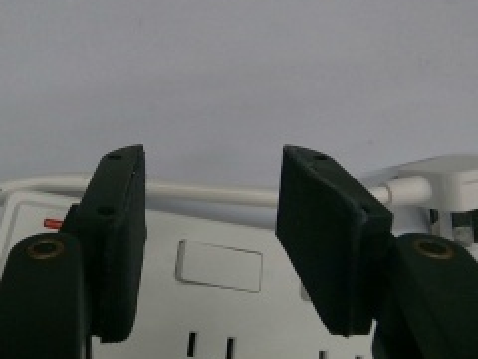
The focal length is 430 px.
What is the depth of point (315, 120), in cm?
20.3
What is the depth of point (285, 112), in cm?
20.3
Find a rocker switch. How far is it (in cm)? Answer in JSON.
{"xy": [220, 266], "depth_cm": 14.9}
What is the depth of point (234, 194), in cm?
16.7
